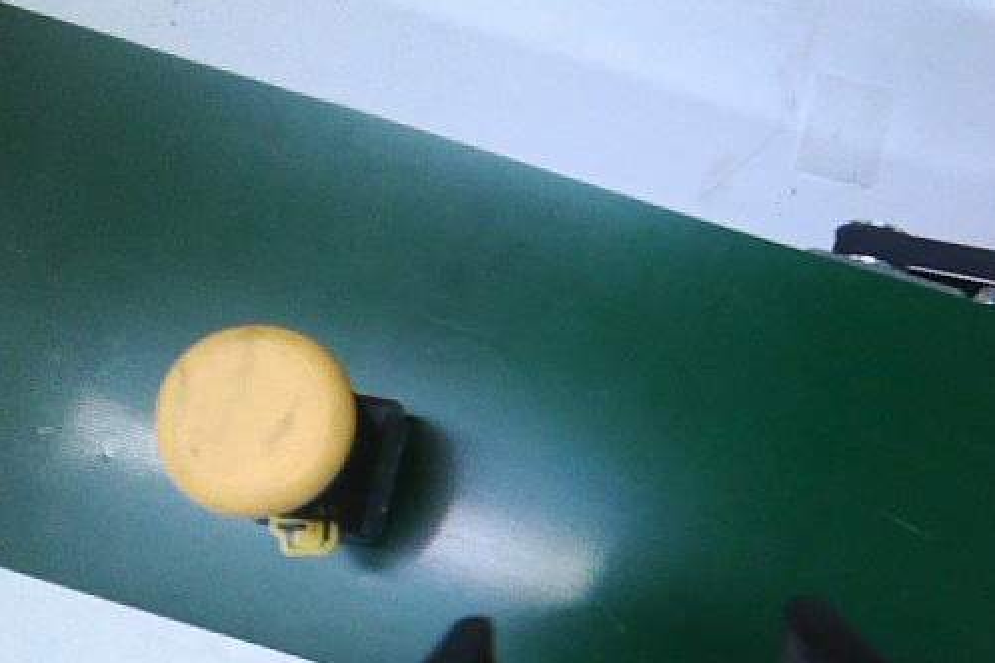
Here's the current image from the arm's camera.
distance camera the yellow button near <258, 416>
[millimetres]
around 174 mm
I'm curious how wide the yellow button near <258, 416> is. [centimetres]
around 3.3 cm
